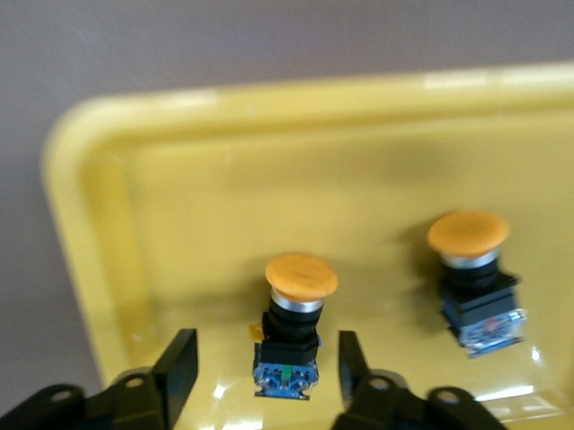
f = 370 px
distance camera the yellow tray at x=160, y=157
Somewhere near 186 millimetres.

